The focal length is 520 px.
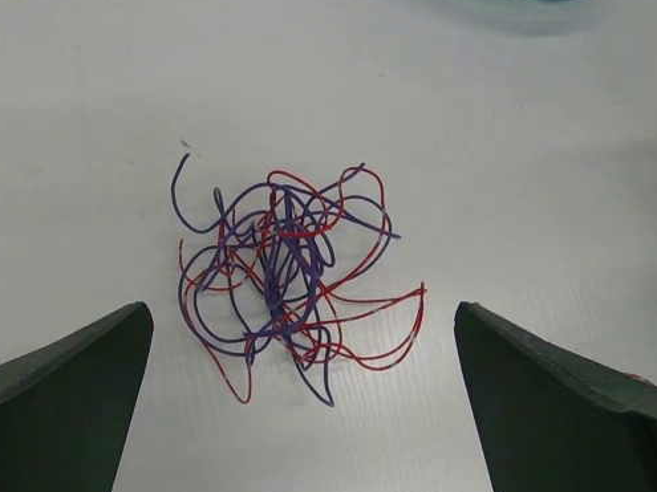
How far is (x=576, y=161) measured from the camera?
35.3 centimetres

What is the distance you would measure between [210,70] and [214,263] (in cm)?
12.3

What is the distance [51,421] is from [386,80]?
0.988ft

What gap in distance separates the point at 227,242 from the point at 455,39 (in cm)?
21.0

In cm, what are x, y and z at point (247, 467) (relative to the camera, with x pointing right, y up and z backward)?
(-4.3, -11.8, -27.3)

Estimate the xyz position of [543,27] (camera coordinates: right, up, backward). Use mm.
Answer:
(152, 155, -374)

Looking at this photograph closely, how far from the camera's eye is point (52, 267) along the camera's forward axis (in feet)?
0.92

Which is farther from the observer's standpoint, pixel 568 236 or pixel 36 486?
pixel 568 236

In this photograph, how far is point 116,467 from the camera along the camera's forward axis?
0.12 meters

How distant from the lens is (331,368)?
0.960 ft

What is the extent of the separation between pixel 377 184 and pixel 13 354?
22.6 centimetres

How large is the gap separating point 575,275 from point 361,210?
142 millimetres

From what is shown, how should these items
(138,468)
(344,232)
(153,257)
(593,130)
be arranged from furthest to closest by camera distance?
1. (593,130)
2. (344,232)
3. (153,257)
4. (138,468)

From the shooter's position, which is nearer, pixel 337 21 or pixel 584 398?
pixel 584 398

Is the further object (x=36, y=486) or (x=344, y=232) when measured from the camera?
(x=344, y=232)

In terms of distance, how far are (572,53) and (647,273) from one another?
0.16 m

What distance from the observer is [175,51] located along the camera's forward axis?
1.055 ft

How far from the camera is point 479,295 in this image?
0.32 m

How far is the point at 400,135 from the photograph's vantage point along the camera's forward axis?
335 mm

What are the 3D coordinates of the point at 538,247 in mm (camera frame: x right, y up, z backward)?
(132, -1, -333)

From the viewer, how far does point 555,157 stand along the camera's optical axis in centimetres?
35.0

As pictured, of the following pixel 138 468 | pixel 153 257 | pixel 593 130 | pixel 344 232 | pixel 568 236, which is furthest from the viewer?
pixel 593 130

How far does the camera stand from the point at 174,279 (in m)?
0.29
